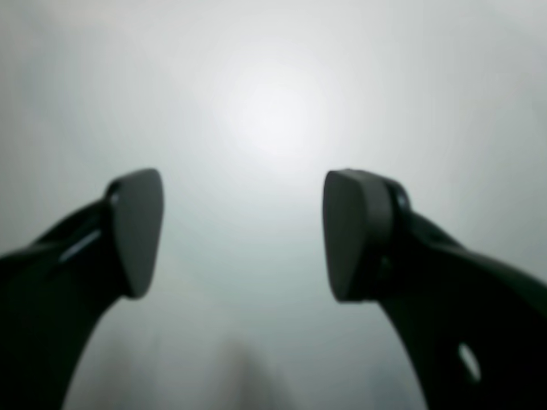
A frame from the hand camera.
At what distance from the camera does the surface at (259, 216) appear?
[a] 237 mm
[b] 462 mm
a
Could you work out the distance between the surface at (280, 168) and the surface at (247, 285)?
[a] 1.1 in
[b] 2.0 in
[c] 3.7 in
c
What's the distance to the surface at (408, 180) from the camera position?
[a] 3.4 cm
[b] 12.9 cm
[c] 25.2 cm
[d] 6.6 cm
c
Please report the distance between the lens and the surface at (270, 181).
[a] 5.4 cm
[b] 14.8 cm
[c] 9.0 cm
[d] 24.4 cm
d
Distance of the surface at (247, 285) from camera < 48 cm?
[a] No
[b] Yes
b
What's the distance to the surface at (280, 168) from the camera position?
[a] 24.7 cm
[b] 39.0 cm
a
